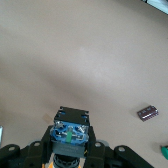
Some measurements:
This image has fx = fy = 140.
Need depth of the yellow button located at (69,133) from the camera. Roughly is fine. 13 centimetres
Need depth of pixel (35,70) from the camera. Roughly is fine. 43 centimetres
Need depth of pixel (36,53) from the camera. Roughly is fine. 42 centimetres
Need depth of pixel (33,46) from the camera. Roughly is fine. 42 centimetres
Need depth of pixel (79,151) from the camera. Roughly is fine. 13 centimetres
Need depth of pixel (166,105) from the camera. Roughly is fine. 43 centimetres
